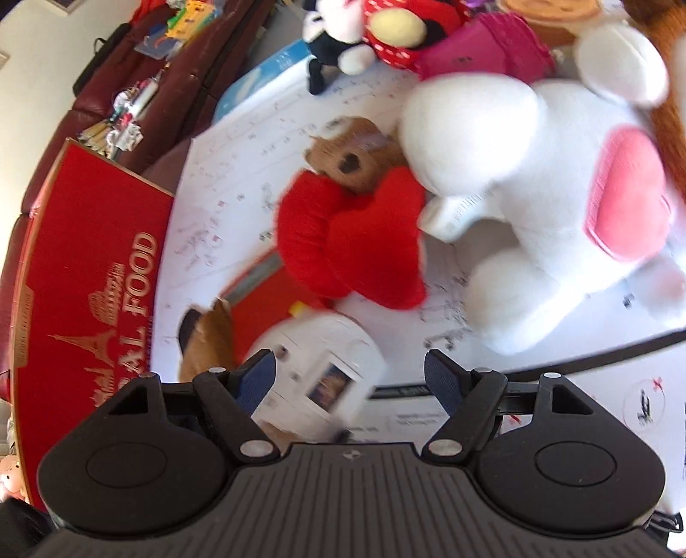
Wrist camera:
(1) Find the distance between point (284,233) and the camera.
Solution: 19.0 cm
(2) Which of point (578,360) and point (378,146) is at the greater distance from the camera?
Solution: Point (378,146)
(3) What's farther from the viewpoint: point (537,85) or point (480,215)?
Solution: Point (480,215)
(4) Range to point (458,129)?
Solution: 9.9 cm
(5) Report the depth value at point (197,49).
Solution: 122.0 cm
